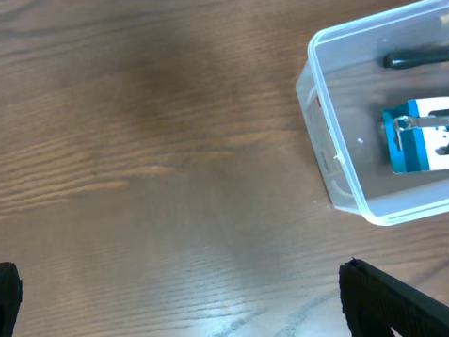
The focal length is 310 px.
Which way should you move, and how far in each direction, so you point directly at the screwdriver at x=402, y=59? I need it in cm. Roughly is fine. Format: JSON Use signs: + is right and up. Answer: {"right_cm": 25, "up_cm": 3}
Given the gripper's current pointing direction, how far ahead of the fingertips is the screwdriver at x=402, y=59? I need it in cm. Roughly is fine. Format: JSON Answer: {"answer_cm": 30}
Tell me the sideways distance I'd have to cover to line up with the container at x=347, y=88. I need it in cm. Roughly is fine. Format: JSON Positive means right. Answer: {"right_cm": 19}
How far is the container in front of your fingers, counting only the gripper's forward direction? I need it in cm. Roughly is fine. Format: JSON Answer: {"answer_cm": 31}
